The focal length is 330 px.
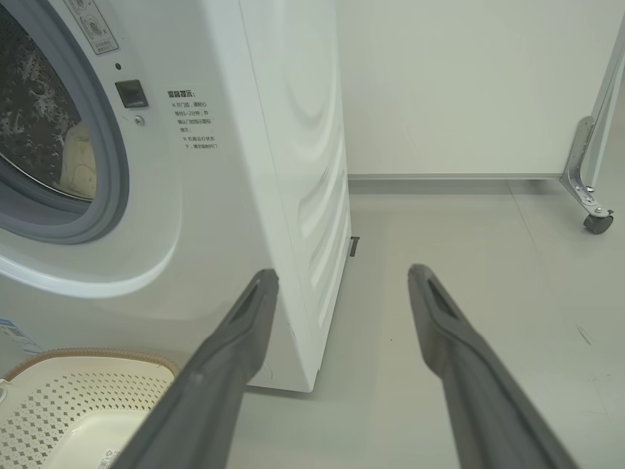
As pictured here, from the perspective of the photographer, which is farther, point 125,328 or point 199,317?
point 125,328

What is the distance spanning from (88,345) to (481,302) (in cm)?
72.3

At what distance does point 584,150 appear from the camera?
0.819 meters

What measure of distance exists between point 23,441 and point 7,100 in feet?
1.679

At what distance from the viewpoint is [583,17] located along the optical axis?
662 millimetres

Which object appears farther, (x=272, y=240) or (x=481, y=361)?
(x=272, y=240)

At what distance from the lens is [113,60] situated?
27.6 cm

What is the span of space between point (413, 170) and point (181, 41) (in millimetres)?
826

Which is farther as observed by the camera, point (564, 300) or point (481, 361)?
point (564, 300)

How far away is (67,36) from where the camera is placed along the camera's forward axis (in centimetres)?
27.4

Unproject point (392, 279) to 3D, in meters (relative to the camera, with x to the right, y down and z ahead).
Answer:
(0.182, 0.103, 0.735)

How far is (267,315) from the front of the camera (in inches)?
3.75

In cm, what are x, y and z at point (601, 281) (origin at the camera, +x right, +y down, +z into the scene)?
(61.0, 10.0, 63.7)

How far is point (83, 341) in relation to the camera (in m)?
0.581

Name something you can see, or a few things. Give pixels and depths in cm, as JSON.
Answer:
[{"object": "caster", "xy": [597, 222], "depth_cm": 74.0}]

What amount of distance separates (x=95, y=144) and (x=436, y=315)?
14.04 inches

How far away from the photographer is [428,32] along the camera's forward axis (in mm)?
749

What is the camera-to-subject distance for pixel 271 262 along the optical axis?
352 mm
